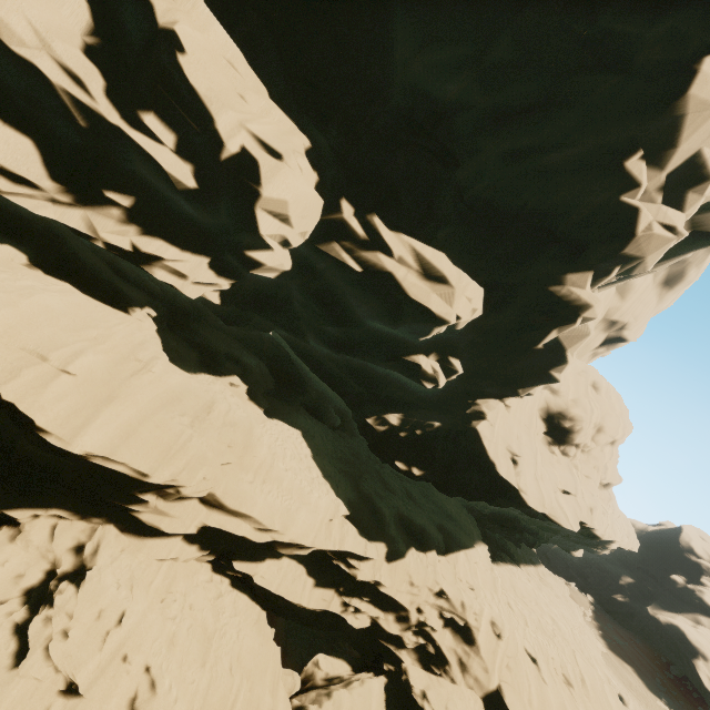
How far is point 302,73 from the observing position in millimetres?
12508

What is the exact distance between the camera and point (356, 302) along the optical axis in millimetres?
15258

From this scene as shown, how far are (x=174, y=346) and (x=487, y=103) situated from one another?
15067 mm

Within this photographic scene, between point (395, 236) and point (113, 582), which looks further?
point (395, 236)

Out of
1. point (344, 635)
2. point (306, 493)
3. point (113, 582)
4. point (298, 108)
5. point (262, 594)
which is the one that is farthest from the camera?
point (344, 635)

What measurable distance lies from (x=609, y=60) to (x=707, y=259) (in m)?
25.4

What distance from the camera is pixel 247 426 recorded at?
556 inches

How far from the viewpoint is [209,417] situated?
12906 mm

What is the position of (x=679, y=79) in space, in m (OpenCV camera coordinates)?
(10.65, -9.05, 11.65)

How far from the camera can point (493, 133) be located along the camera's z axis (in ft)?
44.5

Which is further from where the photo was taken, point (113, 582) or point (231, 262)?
point (231, 262)

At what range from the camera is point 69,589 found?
912cm

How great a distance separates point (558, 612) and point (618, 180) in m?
26.2

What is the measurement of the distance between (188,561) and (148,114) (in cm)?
1358

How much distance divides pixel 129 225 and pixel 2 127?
115 inches

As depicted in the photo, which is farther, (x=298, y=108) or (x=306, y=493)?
(x=306, y=493)

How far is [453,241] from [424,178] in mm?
3227

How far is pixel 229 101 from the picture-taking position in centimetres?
889

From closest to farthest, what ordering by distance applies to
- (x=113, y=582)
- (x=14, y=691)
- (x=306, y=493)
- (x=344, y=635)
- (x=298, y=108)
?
(x=14, y=691), (x=113, y=582), (x=298, y=108), (x=306, y=493), (x=344, y=635)

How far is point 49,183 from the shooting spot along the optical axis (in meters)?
8.62

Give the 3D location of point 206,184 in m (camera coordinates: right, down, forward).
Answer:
(-4.08, -4.69, 9.77)

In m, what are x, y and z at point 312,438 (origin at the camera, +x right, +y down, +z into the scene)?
(-2.38, 4.66, 19.77)

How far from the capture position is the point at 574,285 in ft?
51.7
